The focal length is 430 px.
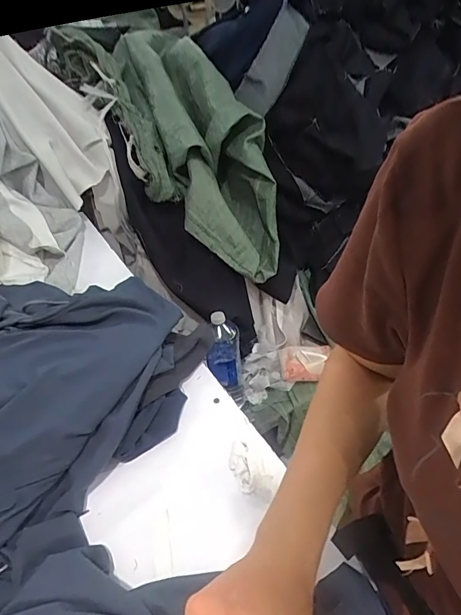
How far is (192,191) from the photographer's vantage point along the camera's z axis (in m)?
0.95

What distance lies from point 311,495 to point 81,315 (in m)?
0.41

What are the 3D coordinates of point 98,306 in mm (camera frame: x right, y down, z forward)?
(-192, -2, 619)

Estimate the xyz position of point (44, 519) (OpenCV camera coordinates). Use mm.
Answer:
(-205, 233, 468)

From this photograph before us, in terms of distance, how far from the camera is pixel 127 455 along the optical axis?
53.1cm

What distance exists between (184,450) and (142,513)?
9.1 cm

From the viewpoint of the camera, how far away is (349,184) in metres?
1.05

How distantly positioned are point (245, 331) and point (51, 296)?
0.50 metres

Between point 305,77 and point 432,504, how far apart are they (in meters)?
1.01

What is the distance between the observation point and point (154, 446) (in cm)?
55.0

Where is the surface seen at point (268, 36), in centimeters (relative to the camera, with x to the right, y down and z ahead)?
(8.4, -59.3, 93.1)

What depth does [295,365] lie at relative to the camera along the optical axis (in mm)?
1138

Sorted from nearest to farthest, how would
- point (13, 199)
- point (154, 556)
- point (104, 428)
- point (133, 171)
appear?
point (154, 556) < point (104, 428) < point (13, 199) < point (133, 171)

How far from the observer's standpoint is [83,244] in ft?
2.81

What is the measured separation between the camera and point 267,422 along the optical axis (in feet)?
3.65

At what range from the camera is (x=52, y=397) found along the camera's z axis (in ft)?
1.65

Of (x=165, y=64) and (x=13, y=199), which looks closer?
(x=13, y=199)

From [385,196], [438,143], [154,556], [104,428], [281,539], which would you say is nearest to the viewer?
[438,143]

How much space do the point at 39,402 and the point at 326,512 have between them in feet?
1.15

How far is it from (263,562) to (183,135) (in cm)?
82.7

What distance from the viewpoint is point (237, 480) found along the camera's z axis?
1.670 ft

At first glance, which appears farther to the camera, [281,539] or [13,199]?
[13,199]

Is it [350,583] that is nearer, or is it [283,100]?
[350,583]
